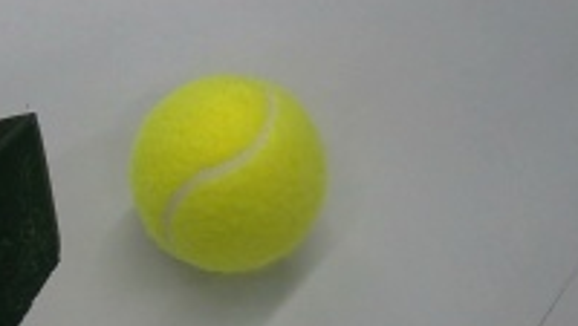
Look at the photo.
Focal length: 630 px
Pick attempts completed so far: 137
Along the viewing direction, how far away is the ball near [229, 171]? Report lengths in inches.

approximately 7.2 in

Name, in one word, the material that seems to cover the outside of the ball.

Felt

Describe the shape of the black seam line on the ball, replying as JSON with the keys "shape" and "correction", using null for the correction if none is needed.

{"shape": "S-like curve", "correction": "The seam line is whitish, not black."}

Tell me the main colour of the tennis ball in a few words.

Bright yellow-green

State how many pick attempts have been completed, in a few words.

137 pick attempts

